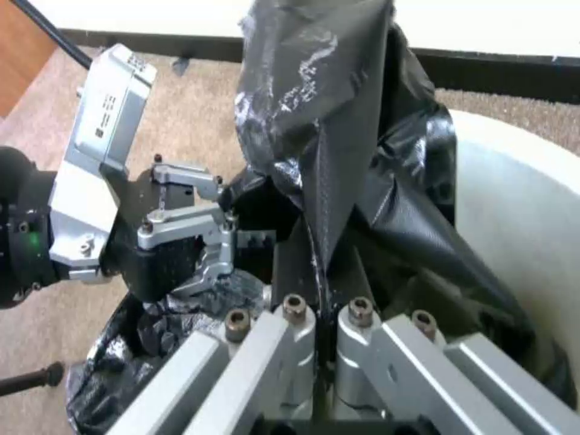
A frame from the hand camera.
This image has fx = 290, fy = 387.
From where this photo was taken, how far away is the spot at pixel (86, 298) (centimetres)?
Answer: Relative to the camera, the spot at pixel (86, 298) sits at a depth of 62.1 cm.
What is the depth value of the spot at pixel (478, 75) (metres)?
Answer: The camera sees the spot at pixel (478, 75) at a depth of 0.449 m.
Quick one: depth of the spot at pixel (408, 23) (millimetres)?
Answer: The camera sees the spot at pixel (408, 23) at a depth of 463 mm.
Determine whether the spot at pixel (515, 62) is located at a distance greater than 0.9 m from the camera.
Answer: No
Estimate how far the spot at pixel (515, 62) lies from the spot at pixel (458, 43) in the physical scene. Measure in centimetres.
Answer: The spot at pixel (515, 62) lies at a distance from the spot at pixel (458, 43) of about 7.9 cm.
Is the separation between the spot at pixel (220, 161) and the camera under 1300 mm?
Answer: Yes
